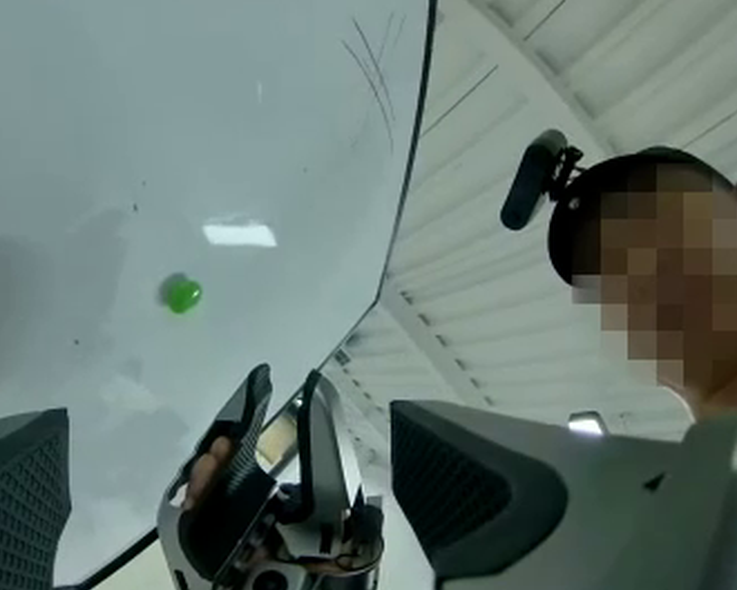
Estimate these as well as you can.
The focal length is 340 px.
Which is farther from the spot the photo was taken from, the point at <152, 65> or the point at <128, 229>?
the point at <128, 229>
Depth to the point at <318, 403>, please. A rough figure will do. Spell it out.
nineteen centimetres
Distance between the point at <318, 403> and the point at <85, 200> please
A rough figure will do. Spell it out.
seventeen centimetres
